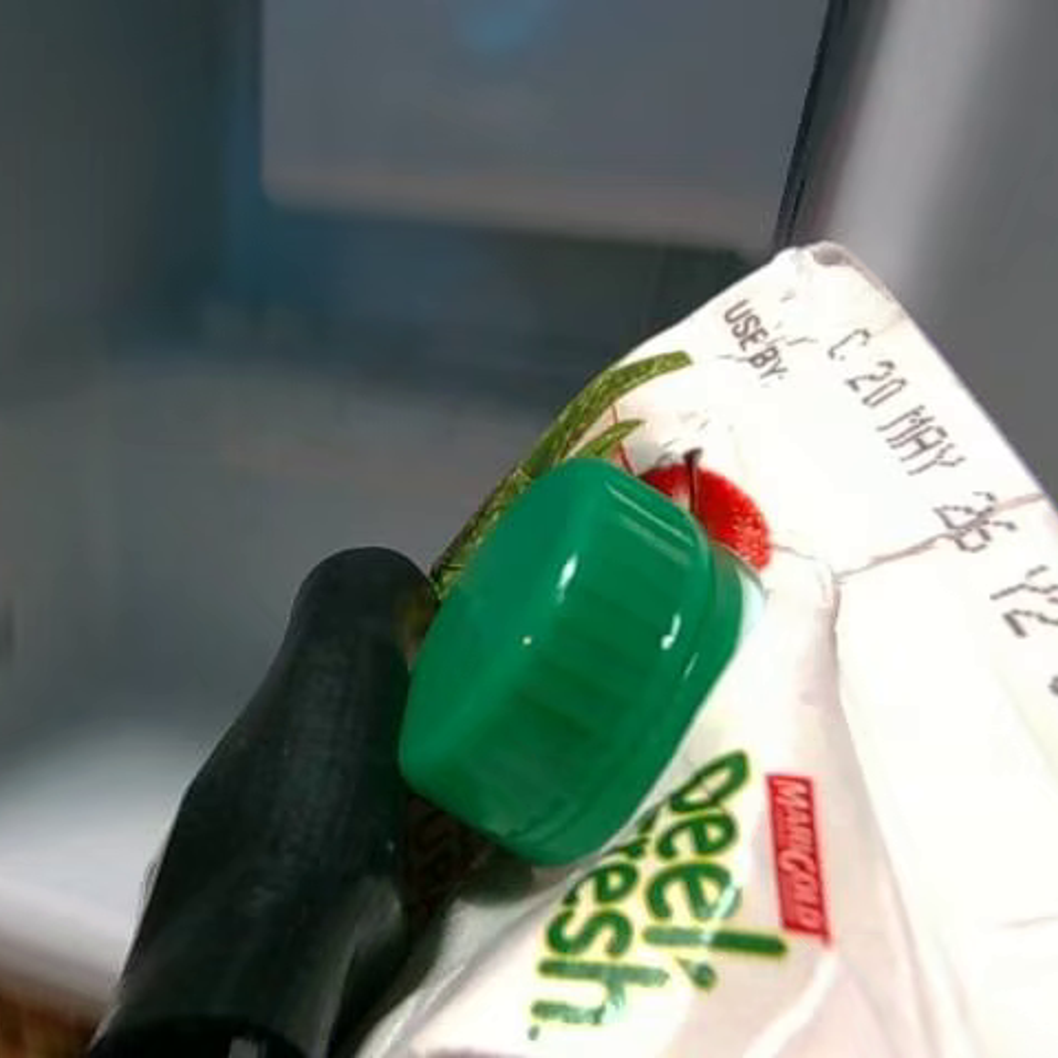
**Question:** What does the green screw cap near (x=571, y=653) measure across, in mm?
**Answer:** It measures about 22 mm.

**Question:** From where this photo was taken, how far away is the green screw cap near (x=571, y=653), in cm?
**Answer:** Depth: 6 cm.

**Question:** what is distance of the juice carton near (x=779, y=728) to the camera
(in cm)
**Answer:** Estimated at 6 cm.

